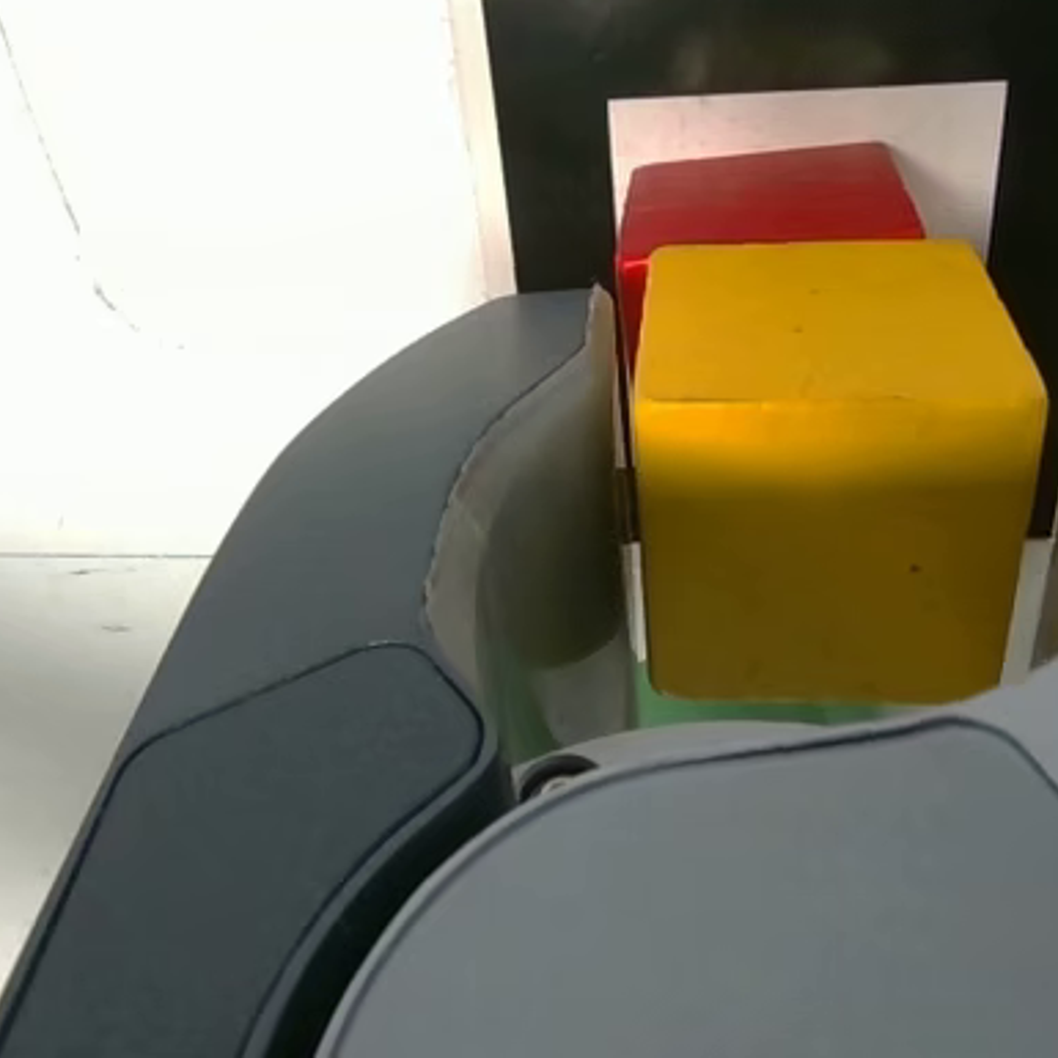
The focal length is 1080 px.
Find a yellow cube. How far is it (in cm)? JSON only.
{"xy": [834, 460], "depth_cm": 10.2}
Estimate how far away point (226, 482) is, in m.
0.216
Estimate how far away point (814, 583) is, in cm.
10.9
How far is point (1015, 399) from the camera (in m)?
0.099
